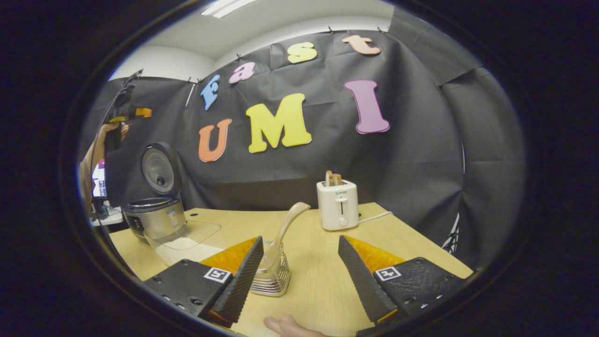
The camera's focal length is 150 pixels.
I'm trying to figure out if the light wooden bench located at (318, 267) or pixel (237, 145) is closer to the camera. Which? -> the light wooden bench located at (318, 267)
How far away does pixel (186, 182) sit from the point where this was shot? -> 41.9 in
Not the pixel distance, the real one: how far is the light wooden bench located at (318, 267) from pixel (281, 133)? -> 27.4 in
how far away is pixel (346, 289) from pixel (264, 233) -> 14.9 in
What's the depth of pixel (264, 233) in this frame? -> 20.4 in
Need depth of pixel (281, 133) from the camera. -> 29.8 in
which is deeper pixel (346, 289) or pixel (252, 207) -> pixel (252, 207)
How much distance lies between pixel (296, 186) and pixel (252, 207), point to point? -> 12.2 in
